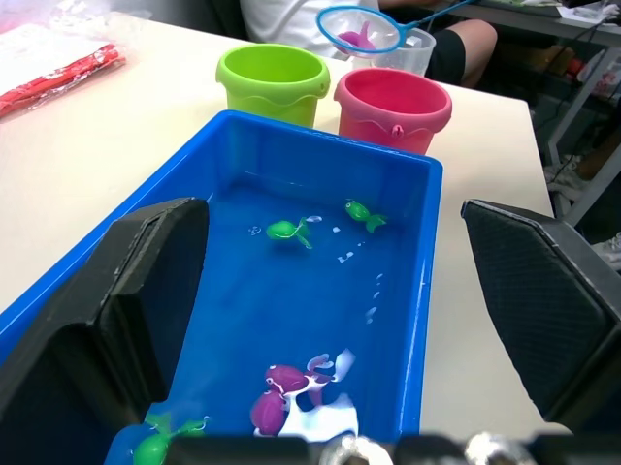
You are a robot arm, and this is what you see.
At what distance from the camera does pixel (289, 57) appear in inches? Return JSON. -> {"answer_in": 16.6}
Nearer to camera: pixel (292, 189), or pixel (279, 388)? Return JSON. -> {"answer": "pixel (279, 388)"}
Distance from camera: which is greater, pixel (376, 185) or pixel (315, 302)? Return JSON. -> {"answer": "pixel (376, 185)"}
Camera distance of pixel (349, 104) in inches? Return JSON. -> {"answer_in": 13.6}
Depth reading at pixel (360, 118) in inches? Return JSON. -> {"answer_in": 13.5}
